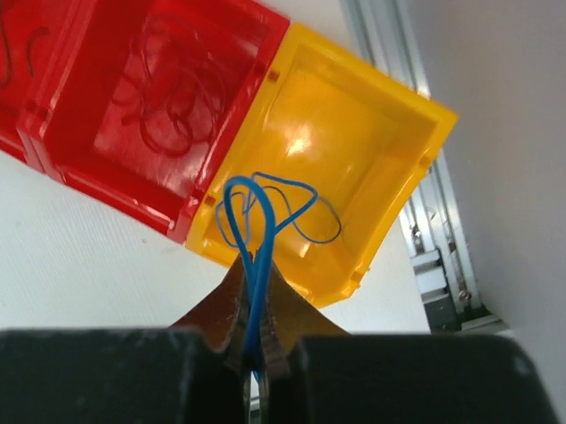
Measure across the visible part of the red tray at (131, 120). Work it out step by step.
Physical span ≈ 12.5 cm
Opposite edges: (55, 43), (236, 131)
Span in the image = √((236 - 55)² + (131 - 43)²) = 201 px
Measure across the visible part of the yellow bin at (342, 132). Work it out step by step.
Physical span ≈ 11.8 cm
Opposite edges: (239, 133), (394, 219)
Span in the image = √((394 - 239)² + (219 - 133)²) = 177 px
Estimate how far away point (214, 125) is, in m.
0.321
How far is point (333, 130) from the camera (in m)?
0.319
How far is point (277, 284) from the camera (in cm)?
10.7
